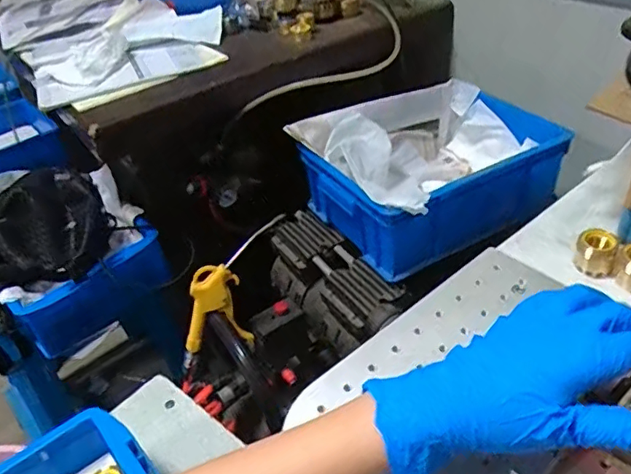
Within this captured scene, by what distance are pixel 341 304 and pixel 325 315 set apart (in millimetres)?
32

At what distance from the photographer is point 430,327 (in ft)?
1.441

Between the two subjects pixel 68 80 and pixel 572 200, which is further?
pixel 68 80

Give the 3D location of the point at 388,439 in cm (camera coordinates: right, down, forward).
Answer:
(3.8, 10.5, 28.7)

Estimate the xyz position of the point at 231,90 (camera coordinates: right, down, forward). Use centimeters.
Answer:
(-13.2, -23.1, 86.5)

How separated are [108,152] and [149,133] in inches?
3.12

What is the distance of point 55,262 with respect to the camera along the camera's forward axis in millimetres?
823

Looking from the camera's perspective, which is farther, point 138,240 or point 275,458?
point 138,240

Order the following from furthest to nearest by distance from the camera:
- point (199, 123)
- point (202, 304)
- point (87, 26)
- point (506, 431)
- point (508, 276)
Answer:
point (87, 26), point (199, 123), point (202, 304), point (508, 276), point (506, 431)

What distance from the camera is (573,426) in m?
0.292

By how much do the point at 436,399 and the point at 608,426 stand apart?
3.51 inches

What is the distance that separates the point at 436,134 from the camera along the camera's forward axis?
1001 millimetres

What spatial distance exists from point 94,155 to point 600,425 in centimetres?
91.6

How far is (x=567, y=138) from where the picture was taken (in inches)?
32.46

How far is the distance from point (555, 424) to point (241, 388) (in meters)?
0.625

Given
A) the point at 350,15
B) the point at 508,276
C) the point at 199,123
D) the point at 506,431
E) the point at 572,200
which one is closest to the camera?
the point at 506,431

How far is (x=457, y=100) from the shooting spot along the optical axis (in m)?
0.967

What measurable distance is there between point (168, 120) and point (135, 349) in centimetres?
76.1

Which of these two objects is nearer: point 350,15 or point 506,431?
point 506,431

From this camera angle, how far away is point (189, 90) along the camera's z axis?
83.0cm

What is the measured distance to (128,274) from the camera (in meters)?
0.869

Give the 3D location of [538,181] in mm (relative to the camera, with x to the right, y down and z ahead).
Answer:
(345, -85, 852)

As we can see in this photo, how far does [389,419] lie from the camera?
0.953 feet
